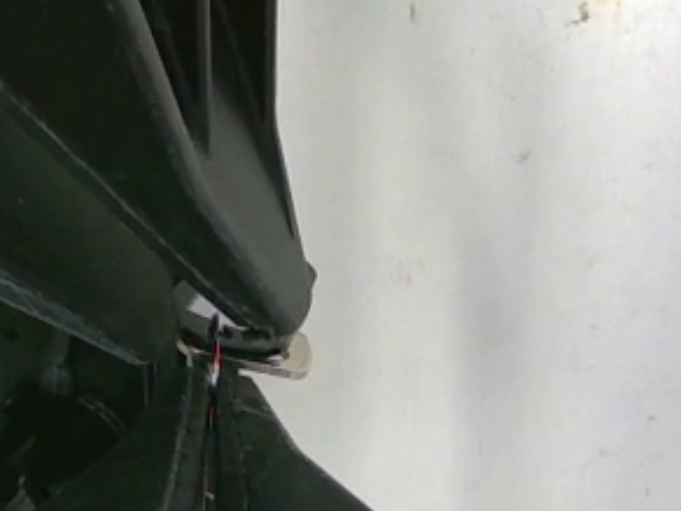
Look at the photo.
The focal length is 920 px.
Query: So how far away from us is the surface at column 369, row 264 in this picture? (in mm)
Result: 321 millimetres.
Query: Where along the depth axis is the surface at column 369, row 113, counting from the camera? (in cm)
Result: 30.4 centimetres.
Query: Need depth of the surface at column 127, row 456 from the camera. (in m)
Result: 0.101 metres.
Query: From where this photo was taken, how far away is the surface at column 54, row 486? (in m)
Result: 0.292 metres.
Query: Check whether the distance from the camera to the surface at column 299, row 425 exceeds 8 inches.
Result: Yes.
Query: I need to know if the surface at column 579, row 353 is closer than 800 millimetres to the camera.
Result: Yes.
